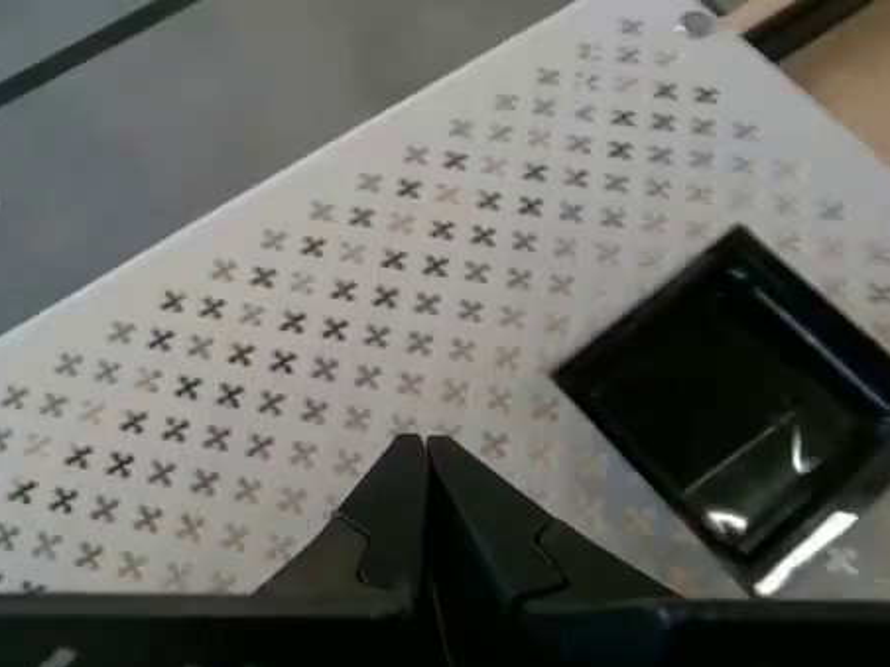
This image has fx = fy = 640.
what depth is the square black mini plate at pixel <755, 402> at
Approximately 5.8in.
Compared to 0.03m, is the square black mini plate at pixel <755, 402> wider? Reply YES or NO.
YES.
